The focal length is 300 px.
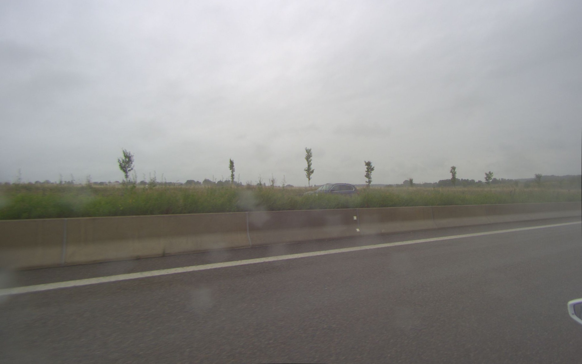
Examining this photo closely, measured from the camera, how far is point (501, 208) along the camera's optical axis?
1308 cm

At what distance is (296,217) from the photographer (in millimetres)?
7920

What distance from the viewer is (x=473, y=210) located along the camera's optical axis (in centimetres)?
1202

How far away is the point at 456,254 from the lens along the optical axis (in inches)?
250

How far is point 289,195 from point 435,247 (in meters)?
3.91

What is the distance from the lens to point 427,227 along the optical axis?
33.7ft

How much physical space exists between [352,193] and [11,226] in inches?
328

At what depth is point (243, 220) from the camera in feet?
23.2

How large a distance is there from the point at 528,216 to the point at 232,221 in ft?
46.7

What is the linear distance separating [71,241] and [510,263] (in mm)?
8314

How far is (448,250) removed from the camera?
262 inches

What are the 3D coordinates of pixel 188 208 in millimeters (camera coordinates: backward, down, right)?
(-6803, 529, -2390)

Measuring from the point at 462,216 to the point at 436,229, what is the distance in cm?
256

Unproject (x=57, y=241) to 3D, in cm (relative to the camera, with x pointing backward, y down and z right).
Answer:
(-526, 97, -416)

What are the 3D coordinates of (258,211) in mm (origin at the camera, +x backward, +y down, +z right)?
(-7387, 659, -868)

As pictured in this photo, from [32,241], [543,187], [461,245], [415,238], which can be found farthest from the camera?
[543,187]

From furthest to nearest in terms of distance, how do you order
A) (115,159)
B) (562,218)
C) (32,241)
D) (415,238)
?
(115,159) > (562,218) > (415,238) > (32,241)

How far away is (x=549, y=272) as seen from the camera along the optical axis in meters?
5.43

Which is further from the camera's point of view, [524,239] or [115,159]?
[115,159]

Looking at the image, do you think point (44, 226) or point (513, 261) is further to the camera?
point (513, 261)

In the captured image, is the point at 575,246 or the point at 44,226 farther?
the point at 575,246

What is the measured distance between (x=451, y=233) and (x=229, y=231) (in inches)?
263

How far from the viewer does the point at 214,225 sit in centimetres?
679
